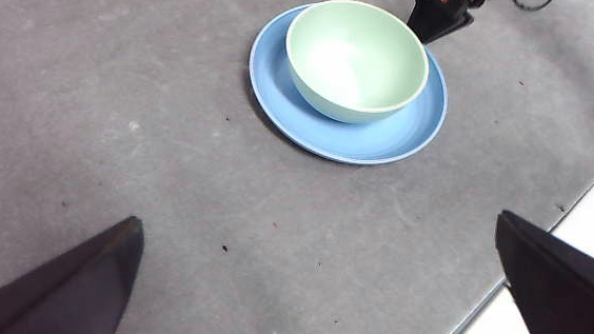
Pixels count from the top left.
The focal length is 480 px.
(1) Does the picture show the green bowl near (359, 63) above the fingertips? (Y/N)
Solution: Y
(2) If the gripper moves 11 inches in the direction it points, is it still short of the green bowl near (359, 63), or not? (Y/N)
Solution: Y
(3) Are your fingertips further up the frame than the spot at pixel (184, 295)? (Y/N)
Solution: Y
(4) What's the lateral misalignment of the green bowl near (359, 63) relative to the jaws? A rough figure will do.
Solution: right 4 centimetres
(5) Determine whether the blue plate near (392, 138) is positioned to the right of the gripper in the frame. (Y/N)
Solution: Y
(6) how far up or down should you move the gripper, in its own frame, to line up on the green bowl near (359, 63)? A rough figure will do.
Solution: down 6 centimetres
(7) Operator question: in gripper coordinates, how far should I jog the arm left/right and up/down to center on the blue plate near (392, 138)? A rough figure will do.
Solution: right 7 centimetres and down 11 centimetres
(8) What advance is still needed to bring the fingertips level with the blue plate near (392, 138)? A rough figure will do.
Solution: 32 centimetres
